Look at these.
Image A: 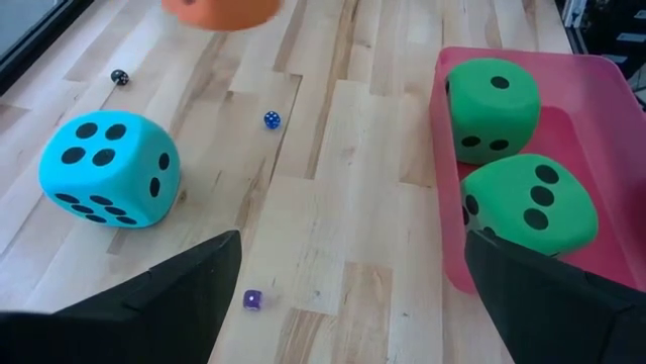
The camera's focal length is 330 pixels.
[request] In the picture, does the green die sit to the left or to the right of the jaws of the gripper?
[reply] right
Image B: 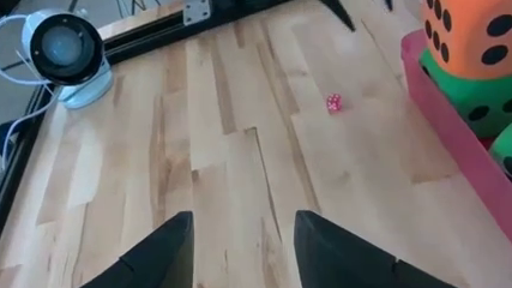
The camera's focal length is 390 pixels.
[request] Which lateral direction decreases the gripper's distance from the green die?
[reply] right
